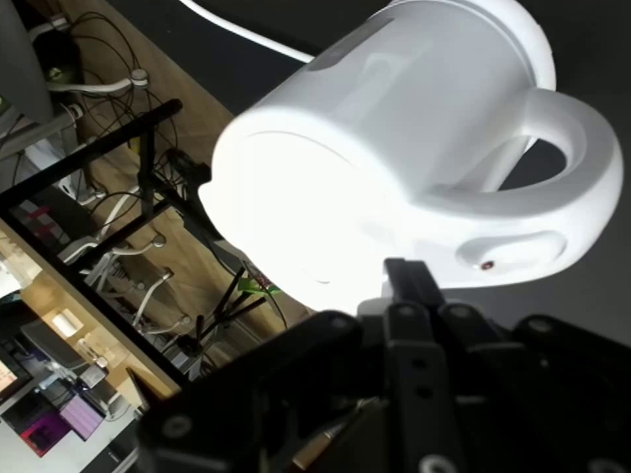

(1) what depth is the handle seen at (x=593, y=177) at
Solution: The camera is 6.8 inches from the handle seen at (x=593, y=177).
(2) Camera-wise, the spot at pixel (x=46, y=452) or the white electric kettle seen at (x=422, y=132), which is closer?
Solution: Going with the white electric kettle seen at (x=422, y=132).
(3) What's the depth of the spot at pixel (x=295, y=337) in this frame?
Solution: Looks like 4.5 inches.
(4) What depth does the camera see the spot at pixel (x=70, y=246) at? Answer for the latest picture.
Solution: About 86.1 inches.
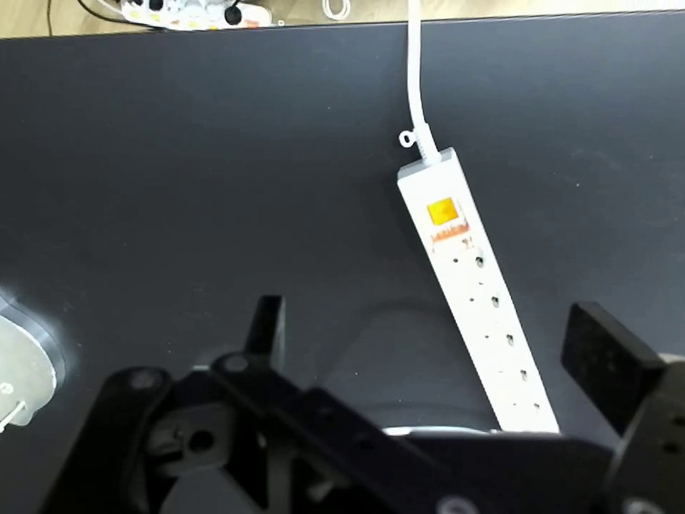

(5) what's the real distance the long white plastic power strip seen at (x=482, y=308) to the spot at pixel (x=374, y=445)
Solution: Looks like 15.9 inches.
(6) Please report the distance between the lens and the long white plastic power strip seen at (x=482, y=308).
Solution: Roughly 18.5 inches from the viewpoint.
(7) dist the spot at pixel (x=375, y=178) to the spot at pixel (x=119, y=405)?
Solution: Around 15.2 inches, point to point.
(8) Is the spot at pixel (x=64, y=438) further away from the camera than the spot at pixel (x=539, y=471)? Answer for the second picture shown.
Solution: Yep
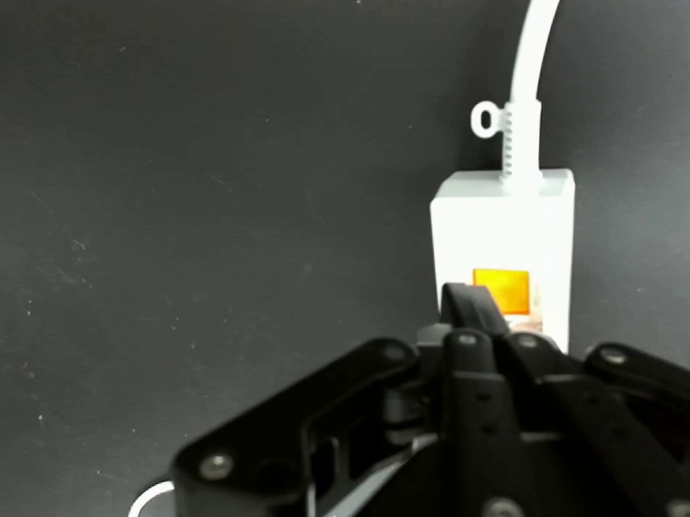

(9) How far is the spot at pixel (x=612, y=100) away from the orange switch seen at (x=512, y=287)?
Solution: About 3.1 inches, straight-line.
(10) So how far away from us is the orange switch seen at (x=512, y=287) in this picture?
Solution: I'd say 7.6 inches.
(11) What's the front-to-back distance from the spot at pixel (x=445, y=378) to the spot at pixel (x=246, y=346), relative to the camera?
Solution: I'd say 8.6 inches.
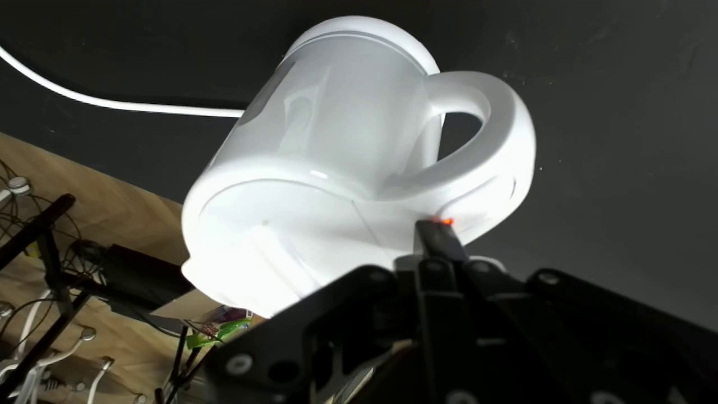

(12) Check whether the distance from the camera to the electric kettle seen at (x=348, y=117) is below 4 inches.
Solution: Nope
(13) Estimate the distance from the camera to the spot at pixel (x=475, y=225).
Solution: Somewhere near 7.1 inches.
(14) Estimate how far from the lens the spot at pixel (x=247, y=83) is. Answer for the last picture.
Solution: The depth is 13.5 inches.
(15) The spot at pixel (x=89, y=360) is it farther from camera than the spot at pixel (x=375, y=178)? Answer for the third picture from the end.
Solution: Yep
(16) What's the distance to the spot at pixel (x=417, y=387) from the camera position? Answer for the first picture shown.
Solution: About 3.6 inches from the camera.
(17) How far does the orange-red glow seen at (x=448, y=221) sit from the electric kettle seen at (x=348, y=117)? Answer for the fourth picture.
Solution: roughly 2.9 inches
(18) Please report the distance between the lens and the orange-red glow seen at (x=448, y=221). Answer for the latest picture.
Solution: Maybe 6.7 inches.
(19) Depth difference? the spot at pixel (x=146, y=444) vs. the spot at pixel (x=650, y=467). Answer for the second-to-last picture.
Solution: Estimated 13.2 inches.
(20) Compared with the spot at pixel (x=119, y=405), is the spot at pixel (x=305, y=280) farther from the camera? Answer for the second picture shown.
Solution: Yep
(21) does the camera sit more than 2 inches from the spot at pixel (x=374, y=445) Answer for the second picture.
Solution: Yep
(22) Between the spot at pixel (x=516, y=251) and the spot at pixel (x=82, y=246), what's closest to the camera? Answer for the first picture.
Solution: The spot at pixel (x=516, y=251) is nearer the lens.
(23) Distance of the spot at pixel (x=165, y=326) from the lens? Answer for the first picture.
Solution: About 150.0 inches from the camera.
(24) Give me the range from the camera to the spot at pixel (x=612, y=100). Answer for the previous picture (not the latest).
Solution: 7.5 inches.
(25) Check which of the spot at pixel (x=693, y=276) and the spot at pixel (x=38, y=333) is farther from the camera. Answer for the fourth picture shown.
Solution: The more distant is the spot at pixel (x=38, y=333).
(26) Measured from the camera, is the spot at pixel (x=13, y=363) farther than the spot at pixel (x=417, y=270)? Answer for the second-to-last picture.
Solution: Yep
